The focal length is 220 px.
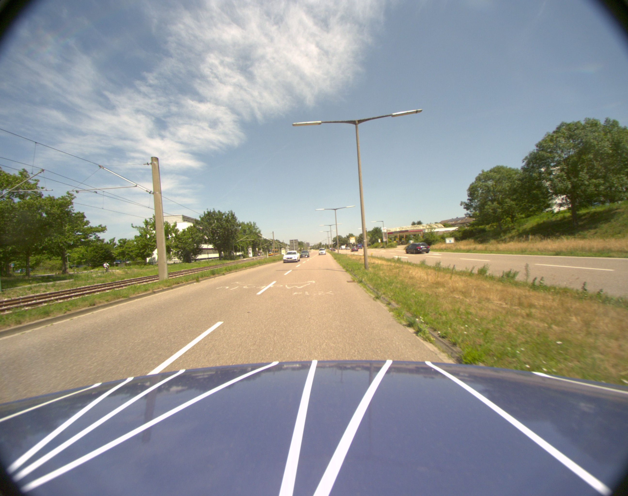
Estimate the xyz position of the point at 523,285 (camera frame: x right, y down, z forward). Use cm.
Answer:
(625, 106, 661)

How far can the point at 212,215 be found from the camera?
55427mm

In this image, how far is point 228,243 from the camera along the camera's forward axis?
191 feet

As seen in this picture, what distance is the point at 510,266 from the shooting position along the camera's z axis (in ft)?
39.5

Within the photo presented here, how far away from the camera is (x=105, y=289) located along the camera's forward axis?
14842 millimetres

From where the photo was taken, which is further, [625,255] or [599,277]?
[625,255]

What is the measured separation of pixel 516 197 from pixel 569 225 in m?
5.84

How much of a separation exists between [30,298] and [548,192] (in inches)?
1643

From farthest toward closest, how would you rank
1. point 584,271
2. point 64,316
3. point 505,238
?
point 505,238 → point 584,271 → point 64,316

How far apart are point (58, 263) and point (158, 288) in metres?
69.3

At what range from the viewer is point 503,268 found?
11230 mm

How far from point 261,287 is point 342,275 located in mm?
5517

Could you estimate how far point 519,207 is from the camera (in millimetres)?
29728

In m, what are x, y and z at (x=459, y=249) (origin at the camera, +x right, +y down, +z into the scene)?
(17.29, -0.10, 26.55)

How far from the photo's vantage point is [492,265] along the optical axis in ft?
42.0

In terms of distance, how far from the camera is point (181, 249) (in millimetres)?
55763

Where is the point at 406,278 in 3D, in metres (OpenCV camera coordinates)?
(3.88, 1.18, 9.33)

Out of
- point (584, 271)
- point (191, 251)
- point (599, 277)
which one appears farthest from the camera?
point (191, 251)

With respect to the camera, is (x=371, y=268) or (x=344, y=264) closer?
(x=371, y=268)

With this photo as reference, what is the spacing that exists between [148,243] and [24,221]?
2386cm

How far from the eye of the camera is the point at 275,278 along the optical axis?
13.0m

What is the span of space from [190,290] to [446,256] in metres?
21.8

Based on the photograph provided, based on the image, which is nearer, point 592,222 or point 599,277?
point 599,277
